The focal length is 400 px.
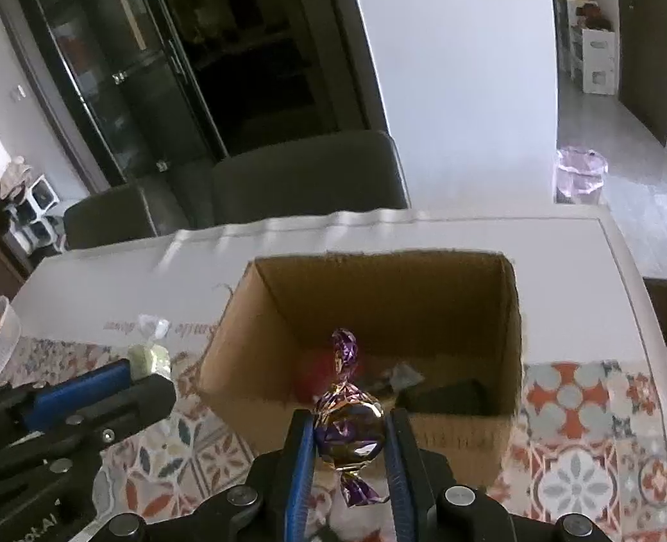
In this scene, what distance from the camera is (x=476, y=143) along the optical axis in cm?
127.4

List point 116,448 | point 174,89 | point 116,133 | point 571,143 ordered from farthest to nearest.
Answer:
point 571,143, point 116,133, point 174,89, point 116,448

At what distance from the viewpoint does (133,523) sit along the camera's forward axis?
0.197 feet

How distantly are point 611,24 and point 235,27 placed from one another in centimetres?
303.9

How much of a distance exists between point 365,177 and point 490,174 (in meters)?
0.880

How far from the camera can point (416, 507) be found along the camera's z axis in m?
0.068

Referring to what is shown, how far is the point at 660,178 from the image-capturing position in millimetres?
1627

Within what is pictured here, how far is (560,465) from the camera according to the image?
0.935ft

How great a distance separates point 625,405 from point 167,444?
20.38 inches

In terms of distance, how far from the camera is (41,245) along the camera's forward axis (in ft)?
6.098

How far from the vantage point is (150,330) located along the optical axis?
576 millimetres

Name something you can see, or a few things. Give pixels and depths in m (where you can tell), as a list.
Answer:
- purple foil candy [349,428]: 0.107 m
- box [508,322]

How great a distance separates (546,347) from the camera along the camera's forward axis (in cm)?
37.9

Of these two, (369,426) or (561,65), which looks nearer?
(369,426)

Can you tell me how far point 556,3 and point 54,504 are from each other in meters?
4.067

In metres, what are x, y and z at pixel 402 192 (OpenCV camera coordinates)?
(0.115, -0.134, 0.653)

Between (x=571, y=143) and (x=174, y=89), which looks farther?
(x=571, y=143)

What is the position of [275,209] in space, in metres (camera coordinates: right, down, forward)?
(-0.107, -0.114, 0.718)
